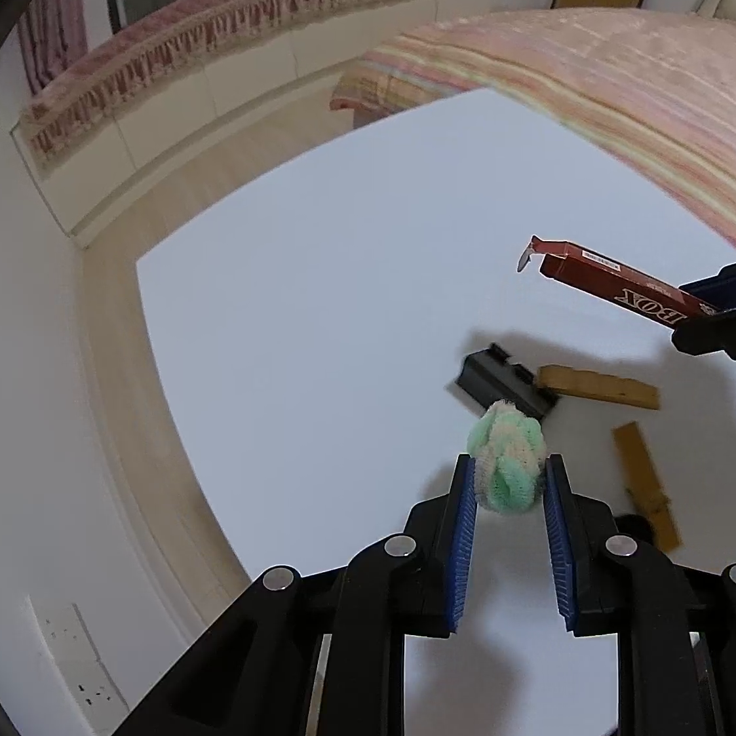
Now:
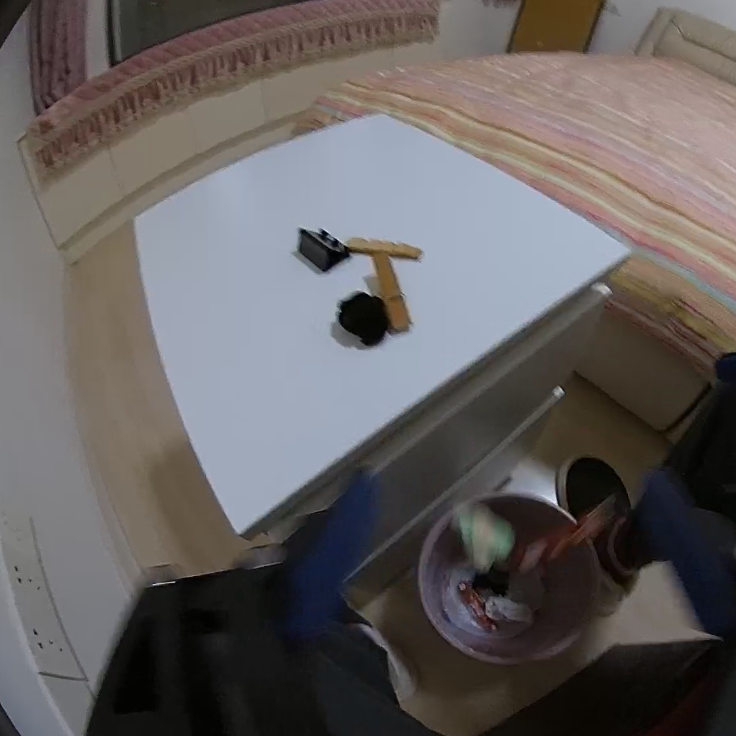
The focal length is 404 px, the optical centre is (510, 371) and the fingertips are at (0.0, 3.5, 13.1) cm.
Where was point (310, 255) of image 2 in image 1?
[475, 392]
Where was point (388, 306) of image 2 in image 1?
[653, 524]
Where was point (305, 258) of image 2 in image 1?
[465, 394]
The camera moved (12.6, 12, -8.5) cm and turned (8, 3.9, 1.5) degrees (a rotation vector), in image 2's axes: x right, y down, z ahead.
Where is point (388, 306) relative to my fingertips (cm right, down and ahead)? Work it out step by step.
Same point in image 1: (653, 524)
Lens distortion: significant, but it mostly cancels in the depth
Without the rotation = (653, 524) rotated by (-8, -3.9, -1.5) degrees = (636, 584)
Disparity in y = 584 − 306 = 278 px
Pixels from centre = 584 − 371 = 213 px
Depth = (focal length × move down − pixels from centre × move ahead) ÷ disparity = (404 × 12 − 213 × (-8.5)) ÷ 278 = (4848 − (-1810.5)) ÷ 278 = 6658.5 ÷ 278 = 24.0 cm
Right of the camera ≈ -7.5 cm
Down from the camera ≈ -4.0 cm
Offset = (right, down, depth) − fingertips = (-7.5, -4.0, 24.0) − (0.0, 3.5, 13.1) = (-7.5, -7.5, 10.9) cm
Would the fingertips close on that exact spot? no
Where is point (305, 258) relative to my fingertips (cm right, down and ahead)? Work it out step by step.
Same point in image 1: (465, 394)
Lens distortion: too large to triangulate
Estimated depth ≈ 26.2 cm
Right of the camera ≈ -15.2 cm
Down from the camera ≈ -8.4 cm
Offset = (right, down, depth) − fingertips = (-15.2, -8.4, 26.2) − (0.0, 3.5, 13.1) = (-15.2, -11.9, 13.1) cm
Would the fingertips close on that exact spot? no
